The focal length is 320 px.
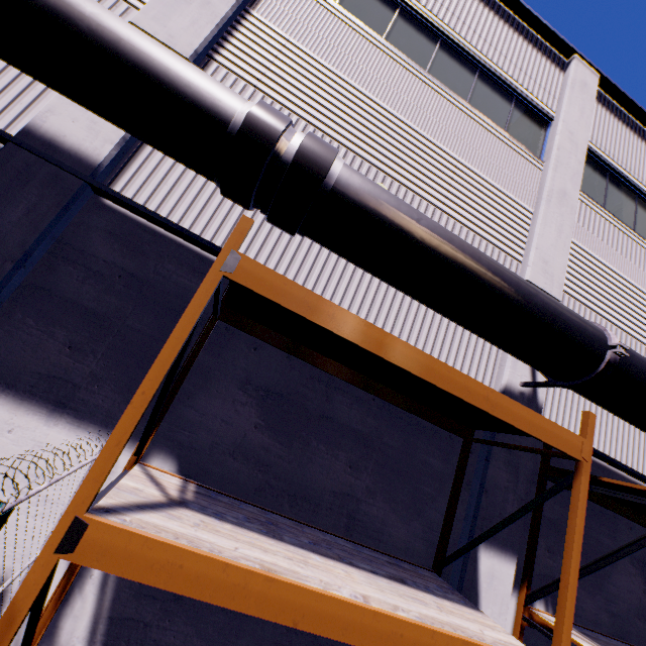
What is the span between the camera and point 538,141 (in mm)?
8008

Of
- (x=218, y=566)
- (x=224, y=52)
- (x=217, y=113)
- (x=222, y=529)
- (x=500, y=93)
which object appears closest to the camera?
(x=218, y=566)

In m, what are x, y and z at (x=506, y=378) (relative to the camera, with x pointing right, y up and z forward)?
(3.27, -0.98, 5.77)

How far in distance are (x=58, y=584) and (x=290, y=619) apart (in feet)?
8.99

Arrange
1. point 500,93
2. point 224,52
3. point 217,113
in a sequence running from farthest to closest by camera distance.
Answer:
point 500,93
point 224,52
point 217,113

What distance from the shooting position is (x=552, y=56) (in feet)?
28.8

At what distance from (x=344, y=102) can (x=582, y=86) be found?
7255mm

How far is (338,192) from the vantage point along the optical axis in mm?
3744

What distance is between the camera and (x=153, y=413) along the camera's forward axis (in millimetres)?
3523

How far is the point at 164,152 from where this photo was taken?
3.81m

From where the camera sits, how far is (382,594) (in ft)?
10.1

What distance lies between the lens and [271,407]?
14.9 ft

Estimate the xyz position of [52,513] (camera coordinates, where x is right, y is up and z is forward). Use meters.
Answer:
(-2.98, -2.10, 3.57)

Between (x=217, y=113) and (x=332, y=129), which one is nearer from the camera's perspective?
(x=217, y=113)

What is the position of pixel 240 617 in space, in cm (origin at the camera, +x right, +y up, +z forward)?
(-100, -359, 394)

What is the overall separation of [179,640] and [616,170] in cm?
1320

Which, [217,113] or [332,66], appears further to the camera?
[332,66]

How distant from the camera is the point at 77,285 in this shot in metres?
4.08

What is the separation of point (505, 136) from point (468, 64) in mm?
2061

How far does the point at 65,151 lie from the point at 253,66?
3.41m

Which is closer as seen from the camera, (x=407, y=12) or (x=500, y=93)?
(x=407, y=12)

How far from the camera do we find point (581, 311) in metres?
7.08

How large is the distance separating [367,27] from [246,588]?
9.25 meters
